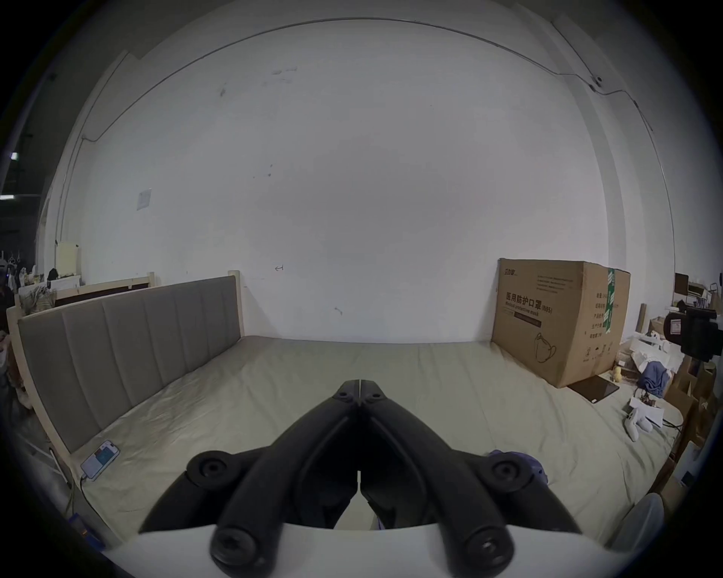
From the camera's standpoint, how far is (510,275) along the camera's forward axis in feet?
3.20

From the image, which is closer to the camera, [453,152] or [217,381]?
[217,381]

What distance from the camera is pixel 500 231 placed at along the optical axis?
106.2 cm

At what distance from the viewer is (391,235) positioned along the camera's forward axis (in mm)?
1083

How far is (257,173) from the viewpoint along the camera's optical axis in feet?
3.41

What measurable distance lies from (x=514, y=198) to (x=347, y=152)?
1036mm

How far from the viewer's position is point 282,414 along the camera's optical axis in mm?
516

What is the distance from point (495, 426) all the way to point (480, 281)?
2.791 feet

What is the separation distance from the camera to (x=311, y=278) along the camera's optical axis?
112.0 centimetres

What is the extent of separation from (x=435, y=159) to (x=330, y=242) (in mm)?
757

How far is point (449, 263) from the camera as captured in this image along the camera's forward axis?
43.18 inches

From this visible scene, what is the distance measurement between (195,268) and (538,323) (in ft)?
6.33

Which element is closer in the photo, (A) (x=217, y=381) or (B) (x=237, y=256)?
(A) (x=217, y=381)

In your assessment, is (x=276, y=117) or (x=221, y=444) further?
(x=276, y=117)

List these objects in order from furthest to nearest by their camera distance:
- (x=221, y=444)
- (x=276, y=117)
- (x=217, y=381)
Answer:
(x=276, y=117)
(x=217, y=381)
(x=221, y=444)

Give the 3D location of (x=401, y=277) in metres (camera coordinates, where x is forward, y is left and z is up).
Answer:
(1.112, -0.209, 0.065)

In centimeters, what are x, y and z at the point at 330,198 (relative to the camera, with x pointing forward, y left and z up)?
(105.9, 16.8, 48.3)

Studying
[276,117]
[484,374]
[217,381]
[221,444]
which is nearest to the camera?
[221,444]

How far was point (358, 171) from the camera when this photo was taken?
3.399 feet

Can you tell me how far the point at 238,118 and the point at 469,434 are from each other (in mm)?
1976

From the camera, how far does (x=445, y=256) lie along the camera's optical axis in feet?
3.58

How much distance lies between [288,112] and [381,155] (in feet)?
2.20

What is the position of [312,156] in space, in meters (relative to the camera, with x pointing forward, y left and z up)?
(1.025, 0.275, 0.744)
